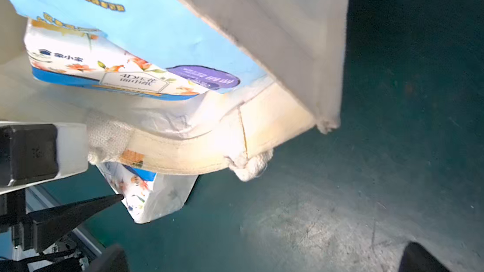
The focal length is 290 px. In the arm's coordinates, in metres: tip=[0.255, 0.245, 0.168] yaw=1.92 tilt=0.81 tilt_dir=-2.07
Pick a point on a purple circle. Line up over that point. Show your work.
Purple circle: pixel (208, 78)
Where the gripper would land: (376, 194)
Error right in the picture ≈ -0.063 m
Error up in the picture ≈ 0.072 m
Picture right, in the arm's axes = (cos(yaw), sin(yaw)) = (cos(1.92), sin(1.92)) = (-0.342, 0.940)
Picture up, in the arm's axes = (-sin(yaw), cos(yaw)) = (-0.940, -0.342)
Move = error right × picture right + error up × picture up = -0.063 × (-0.342, 0.940) + 0.072 × (-0.940, -0.342) = (-0.046, -0.084) m
Goal = tip + move = (0.255, 0.245) + (-0.046, -0.084) = (0.209, 0.161) m
Length of the move = √((-0.046)² + (-0.084)²) = 0.096 m
Lined up before the move (within 0.02 m)? 0.096 ≥ 0.02, so no
